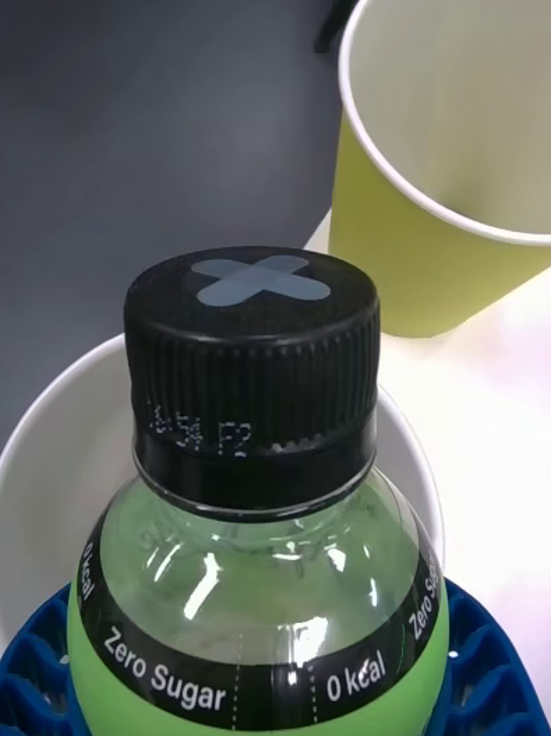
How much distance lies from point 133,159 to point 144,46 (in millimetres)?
358

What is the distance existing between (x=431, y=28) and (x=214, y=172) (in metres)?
1.110

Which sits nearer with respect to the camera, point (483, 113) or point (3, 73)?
point (483, 113)

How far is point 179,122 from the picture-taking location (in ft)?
4.792

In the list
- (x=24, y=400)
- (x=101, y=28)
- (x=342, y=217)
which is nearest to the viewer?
(x=342, y=217)

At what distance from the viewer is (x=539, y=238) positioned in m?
0.289

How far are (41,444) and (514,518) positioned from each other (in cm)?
39.9

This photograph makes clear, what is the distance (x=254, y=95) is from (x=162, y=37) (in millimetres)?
319

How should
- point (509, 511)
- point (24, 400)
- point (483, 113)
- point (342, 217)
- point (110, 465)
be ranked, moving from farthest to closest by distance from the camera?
point (24, 400) → point (509, 511) → point (483, 113) → point (342, 217) → point (110, 465)

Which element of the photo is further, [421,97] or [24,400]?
[24,400]

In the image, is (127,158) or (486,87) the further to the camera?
(127,158)

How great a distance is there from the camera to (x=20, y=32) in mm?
1525

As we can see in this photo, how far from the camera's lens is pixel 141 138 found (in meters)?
1.442

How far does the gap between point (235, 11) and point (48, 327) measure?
1.035 meters

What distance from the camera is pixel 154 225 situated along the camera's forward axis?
4.516 feet

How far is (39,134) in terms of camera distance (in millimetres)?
1437

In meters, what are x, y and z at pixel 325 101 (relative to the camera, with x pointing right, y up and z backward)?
(0.134, 0.712, -1.496)

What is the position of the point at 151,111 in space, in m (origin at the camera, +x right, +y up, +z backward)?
(-0.329, 0.679, -1.467)

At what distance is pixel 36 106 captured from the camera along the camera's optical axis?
57.51 inches

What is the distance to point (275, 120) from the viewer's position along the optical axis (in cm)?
147.1

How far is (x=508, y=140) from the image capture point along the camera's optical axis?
43.9cm

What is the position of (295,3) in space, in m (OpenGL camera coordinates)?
(0.055, 1.028, -1.582)

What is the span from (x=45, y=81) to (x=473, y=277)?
5.022ft
